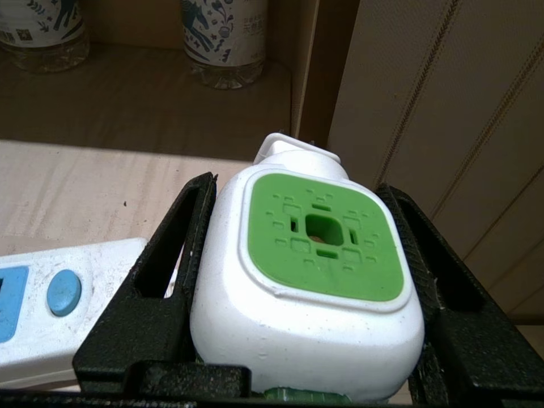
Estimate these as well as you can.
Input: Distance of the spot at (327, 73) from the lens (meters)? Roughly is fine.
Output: 0.18 meters
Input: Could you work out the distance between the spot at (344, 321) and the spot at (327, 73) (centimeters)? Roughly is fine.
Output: 15 centimeters
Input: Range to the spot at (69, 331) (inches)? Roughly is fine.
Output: 5 inches
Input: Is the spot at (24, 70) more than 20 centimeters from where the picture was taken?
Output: yes
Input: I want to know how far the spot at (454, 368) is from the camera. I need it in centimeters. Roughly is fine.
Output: 7 centimeters
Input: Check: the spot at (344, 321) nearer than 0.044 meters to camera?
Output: no
